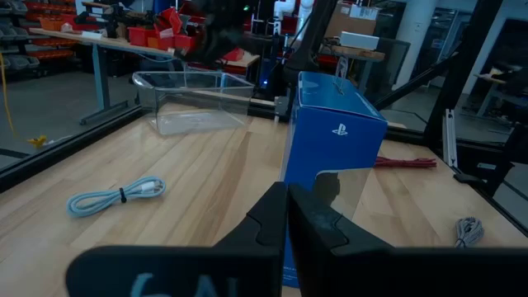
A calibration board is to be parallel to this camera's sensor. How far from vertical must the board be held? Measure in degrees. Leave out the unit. 25
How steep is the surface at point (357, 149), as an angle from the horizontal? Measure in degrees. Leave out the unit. 90
